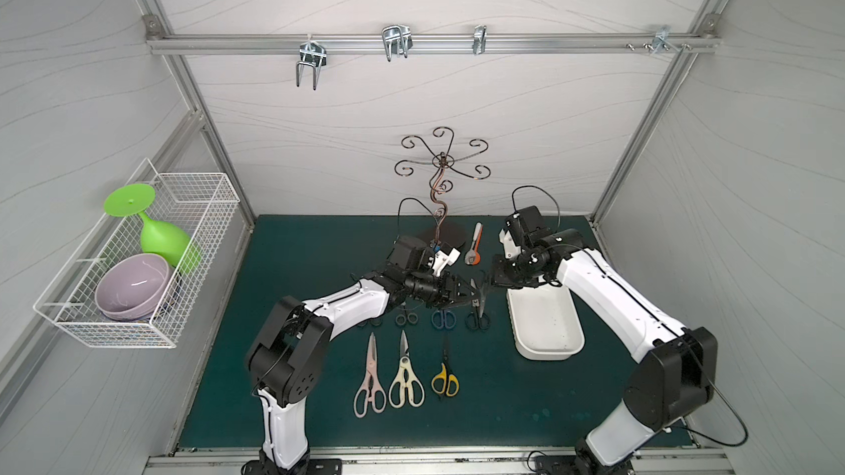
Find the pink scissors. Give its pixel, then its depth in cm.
(373, 393), 86.3 cm
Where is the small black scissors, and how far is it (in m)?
(413, 318), 0.990 m
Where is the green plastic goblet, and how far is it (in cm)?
(183, 253), 62.7 cm
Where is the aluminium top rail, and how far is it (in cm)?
(155, 42), 77.9 cm
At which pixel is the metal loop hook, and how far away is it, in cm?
(397, 40), 78.2 cm
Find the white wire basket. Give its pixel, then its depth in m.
(139, 275), 0.629 m
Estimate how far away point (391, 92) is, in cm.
93.9
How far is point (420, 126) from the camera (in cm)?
100.5
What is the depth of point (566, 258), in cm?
57.5
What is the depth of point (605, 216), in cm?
123.5
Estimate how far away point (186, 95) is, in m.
0.903
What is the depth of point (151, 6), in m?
0.759
